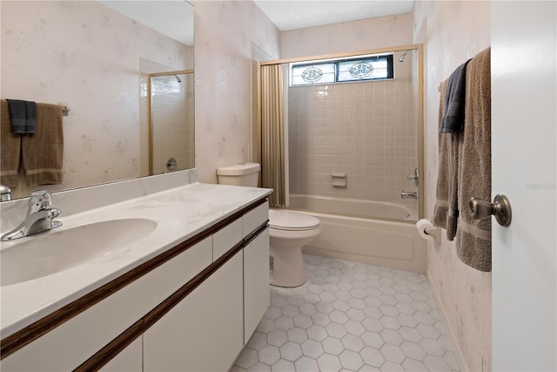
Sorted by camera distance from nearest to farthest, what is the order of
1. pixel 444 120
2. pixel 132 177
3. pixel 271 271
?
pixel 444 120 < pixel 132 177 < pixel 271 271

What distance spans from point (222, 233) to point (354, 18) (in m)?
2.91

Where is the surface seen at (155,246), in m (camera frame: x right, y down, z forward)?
(-0.32, 0.16, 0.77)

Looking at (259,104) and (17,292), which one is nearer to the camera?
(17,292)

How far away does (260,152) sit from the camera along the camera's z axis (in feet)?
9.29

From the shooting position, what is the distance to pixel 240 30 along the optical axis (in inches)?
97.0

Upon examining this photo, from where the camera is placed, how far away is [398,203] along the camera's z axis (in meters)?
2.88

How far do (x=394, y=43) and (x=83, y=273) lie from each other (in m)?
3.32

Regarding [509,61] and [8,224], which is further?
[8,224]

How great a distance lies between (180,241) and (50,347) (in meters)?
0.38

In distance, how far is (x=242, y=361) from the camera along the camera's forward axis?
1.40m

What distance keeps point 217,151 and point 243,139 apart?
0.48m

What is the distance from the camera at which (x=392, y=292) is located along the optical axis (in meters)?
2.05

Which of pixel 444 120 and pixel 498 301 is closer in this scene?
pixel 498 301

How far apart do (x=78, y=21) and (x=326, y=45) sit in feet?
8.72

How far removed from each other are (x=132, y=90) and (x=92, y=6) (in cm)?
34

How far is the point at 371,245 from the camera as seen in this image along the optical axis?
2.48 meters

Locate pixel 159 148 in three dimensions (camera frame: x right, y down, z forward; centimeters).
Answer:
(-64, -20, 158)

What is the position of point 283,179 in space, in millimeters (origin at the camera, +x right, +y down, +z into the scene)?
(47, -60, 2883)

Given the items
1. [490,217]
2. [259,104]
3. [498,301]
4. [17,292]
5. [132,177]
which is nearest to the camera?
[17,292]

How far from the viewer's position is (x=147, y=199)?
55.0 inches

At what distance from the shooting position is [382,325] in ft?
5.50

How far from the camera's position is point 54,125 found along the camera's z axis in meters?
1.06
